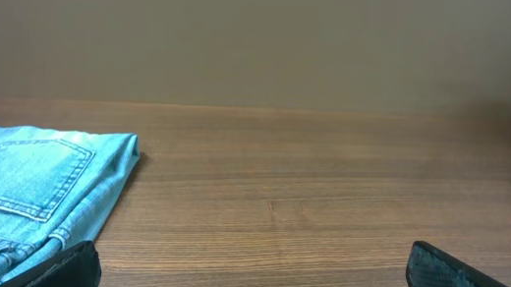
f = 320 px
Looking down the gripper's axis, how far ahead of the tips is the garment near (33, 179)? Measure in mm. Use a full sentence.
In the gripper's forward direction, the gap from the tips to the garment measures 208 millimetres.
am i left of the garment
nope
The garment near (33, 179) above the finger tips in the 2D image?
Yep.
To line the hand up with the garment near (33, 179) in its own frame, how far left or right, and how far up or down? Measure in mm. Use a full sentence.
Move the gripper 232 millimetres to the left and 105 millimetres down.
